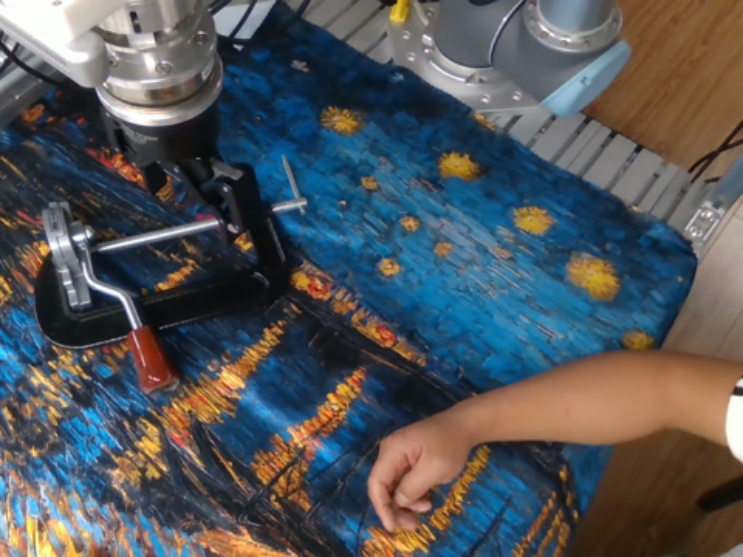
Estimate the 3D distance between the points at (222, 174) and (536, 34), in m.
0.487
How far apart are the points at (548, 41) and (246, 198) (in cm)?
47.1
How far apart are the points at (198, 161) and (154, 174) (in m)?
0.113
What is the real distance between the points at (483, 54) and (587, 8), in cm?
18.1
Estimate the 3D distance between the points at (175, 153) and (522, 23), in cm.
54.4
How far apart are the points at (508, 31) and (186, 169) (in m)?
0.523
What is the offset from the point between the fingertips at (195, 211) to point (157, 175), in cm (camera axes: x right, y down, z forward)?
-3.4, -3.2, -0.2
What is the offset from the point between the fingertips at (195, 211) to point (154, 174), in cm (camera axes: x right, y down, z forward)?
-3.6, -3.3, -0.7
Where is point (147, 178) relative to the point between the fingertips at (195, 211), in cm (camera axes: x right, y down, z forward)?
-4.1, -2.8, -1.1
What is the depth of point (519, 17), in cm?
88.4
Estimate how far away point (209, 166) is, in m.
0.549
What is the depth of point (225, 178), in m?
0.536
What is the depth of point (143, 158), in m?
0.589
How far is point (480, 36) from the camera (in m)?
0.923
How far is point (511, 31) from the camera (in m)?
0.890
